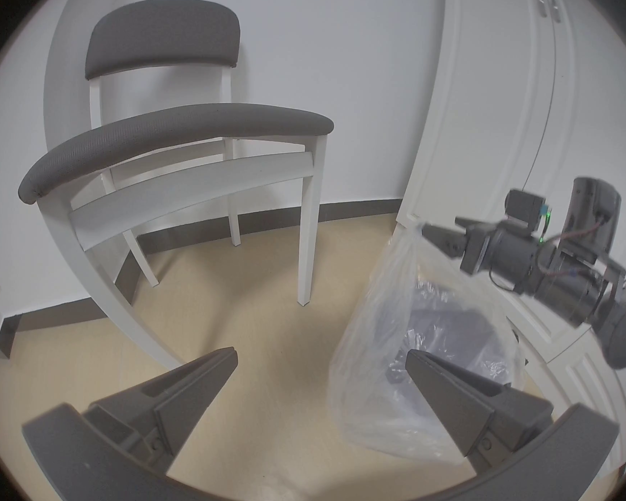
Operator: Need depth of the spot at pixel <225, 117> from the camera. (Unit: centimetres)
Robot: roughly 14.6 centimeters
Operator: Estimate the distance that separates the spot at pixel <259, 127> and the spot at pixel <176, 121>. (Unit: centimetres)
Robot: roughly 8.3 centimeters
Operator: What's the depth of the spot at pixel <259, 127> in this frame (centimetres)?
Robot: roughly 17.3 centimeters
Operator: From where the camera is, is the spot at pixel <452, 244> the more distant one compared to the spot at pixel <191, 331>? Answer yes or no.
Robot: no
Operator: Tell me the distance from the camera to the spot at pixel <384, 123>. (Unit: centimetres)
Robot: roughly 71.0 centimeters
